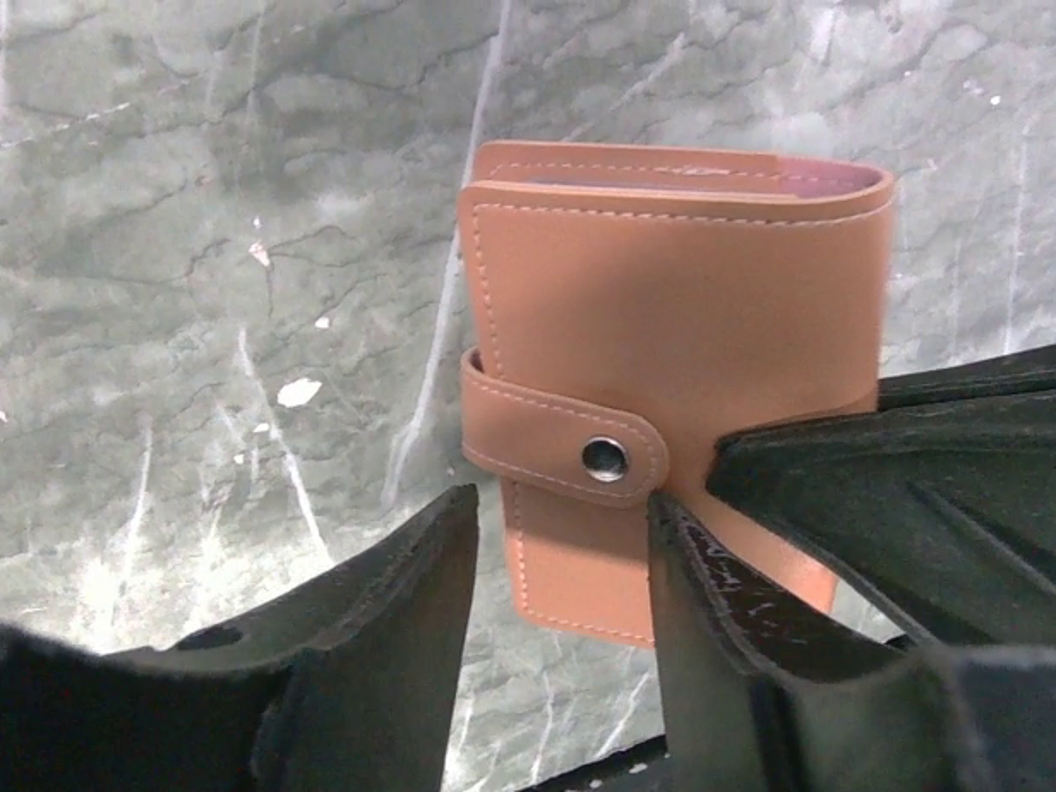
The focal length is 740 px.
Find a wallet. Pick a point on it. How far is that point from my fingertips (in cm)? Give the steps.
Where the fingertips would meet: at (560, 503), depth ≈ 14.9 cm
Wallet: at (676, 266), depth ≈ 12.3 cm
Ahead = object depth - fingertip depth = 12.3 - 14.9 = -2.6 cm
Right of the fingertips ≈ 2.0 cm
Down from the fingertips ≈ -4.2 cm
Straight-line distance = sqrt(ahead^2 + right^2 + down^2) = sqrt((-2.6)^2 + 2.0^2 + (-4.2)^2) = 5.3 cm
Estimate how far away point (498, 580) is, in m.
0.19
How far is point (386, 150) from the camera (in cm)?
14.2
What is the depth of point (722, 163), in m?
0.13
